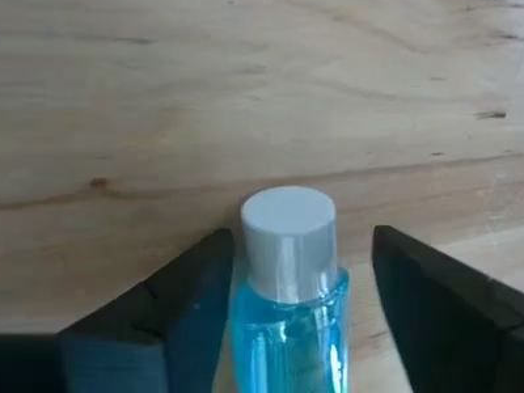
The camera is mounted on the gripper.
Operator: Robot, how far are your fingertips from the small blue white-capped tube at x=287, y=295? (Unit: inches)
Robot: 0.7 inches
